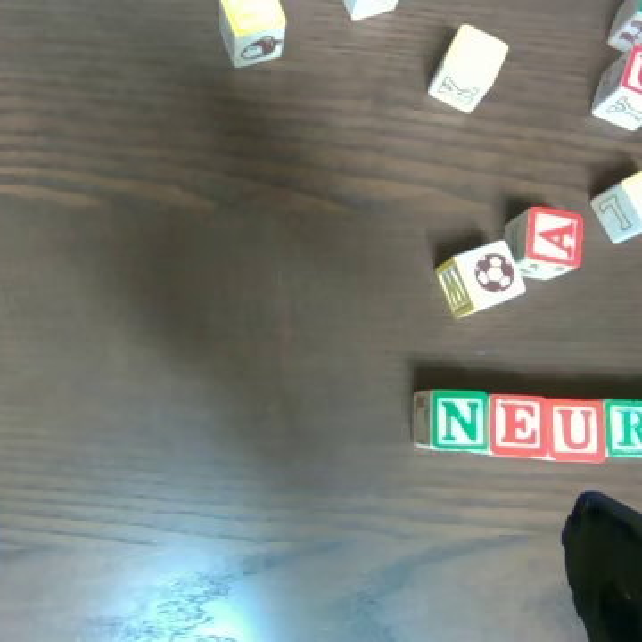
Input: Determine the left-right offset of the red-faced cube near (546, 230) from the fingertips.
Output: right: 0.143 meters
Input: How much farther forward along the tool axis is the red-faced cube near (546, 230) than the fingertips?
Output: about 0.225 meters
